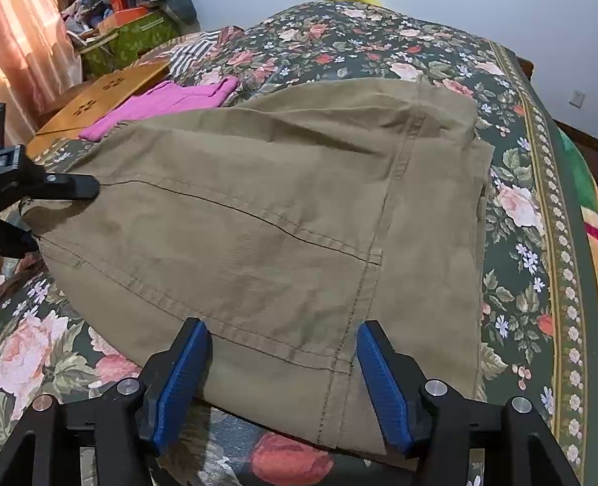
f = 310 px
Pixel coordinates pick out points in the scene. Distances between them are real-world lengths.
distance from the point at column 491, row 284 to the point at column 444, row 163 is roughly 91 mm
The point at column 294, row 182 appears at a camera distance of 161 mm.
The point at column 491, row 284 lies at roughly 186 mm from the camera.
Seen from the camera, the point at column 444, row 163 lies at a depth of 186 mm.
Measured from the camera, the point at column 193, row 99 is 390 mm away.
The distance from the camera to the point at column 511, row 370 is 140 mm.
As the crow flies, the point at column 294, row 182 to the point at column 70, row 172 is 190 mm.
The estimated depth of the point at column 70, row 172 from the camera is 198 mm.
